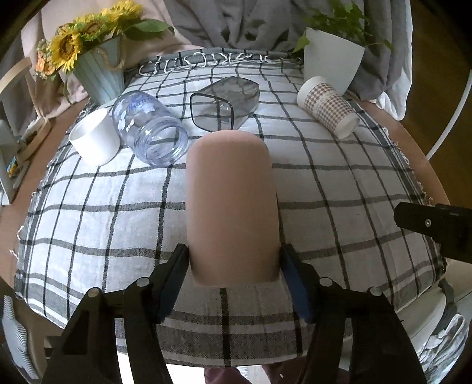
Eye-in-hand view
[request] Towing the checked paper cup @ (x=329, y=108) and the tall pink cup @ (x=232, y=204) away from the lens together, is the checked paper cup @ (x=329, y=108) the trailing one?
[reply] no
[request] If a sonar at the camera pinged, whose echo would come back first, the tall pink cup @ (x=232, y=204) or the sunflower vase?
[reply] the tall pink cup
[request] Suppose the image is rotated so its left edge becomes the top edge. Would the checked paper cup @ (x=329, y=108) be below or above the sunflower vase?
[reply] below
[request] Suppose a pointer is wrongly resting on the sunflower vase instead of the checked paper cup @ (x=329, y=108). To fix it, should it slide right or left in the picture?
[reply] right
[request] As a diptych made by cutting this image in two, which panel shows the part of the white plant pot @ (x=332, y=63), right or left?
[reply] right
